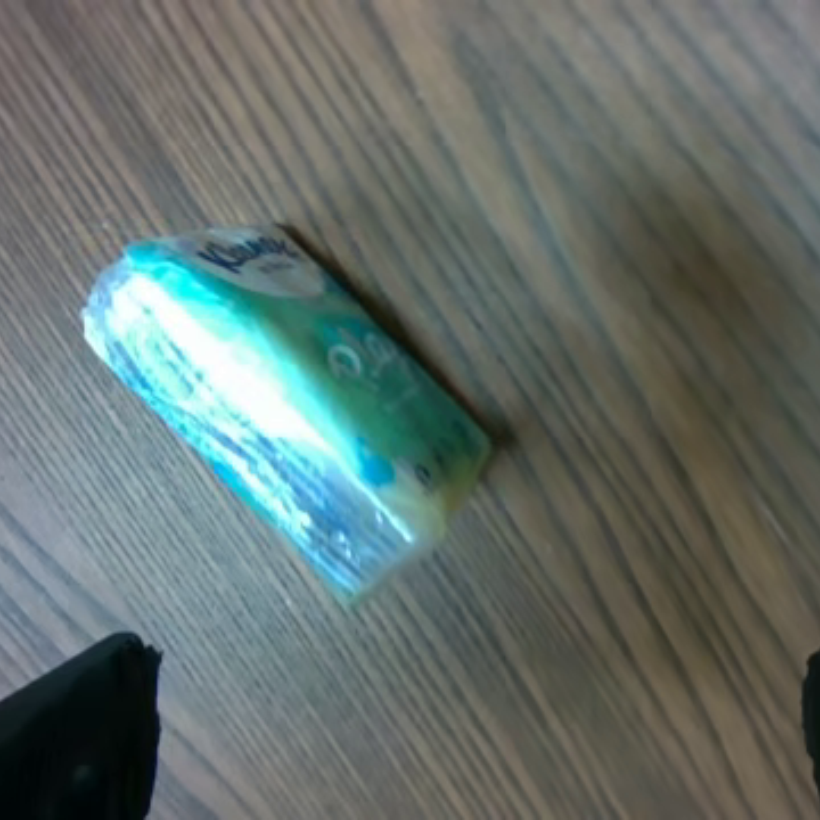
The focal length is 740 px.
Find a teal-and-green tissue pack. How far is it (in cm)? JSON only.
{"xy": [235, 338], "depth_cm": 13.4}
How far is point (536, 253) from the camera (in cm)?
16.6
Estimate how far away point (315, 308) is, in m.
0.15
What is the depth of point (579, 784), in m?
0.19
